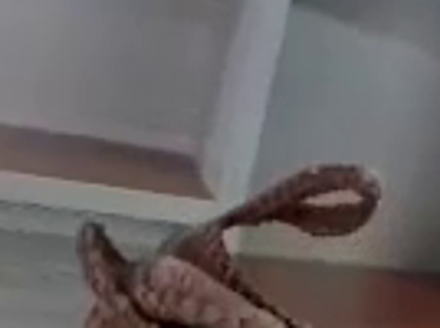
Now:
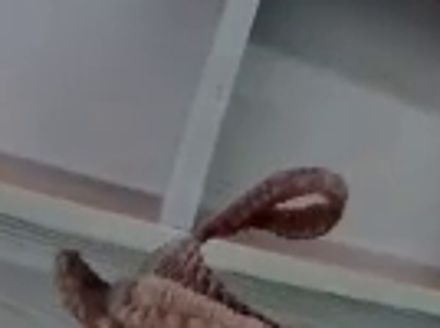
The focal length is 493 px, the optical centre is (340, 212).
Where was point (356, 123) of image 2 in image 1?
out of view
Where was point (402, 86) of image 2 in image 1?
out of view
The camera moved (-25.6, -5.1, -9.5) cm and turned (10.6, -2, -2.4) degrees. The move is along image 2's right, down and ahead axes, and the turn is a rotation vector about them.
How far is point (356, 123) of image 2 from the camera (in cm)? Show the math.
Same point in image 1: out of view, so can't triangulate
Depth by eye: about 36.0 cm
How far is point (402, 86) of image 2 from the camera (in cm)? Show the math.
Same point in image 1: out of view, so can't triangulate
Depth by eye: about 37.0 cm
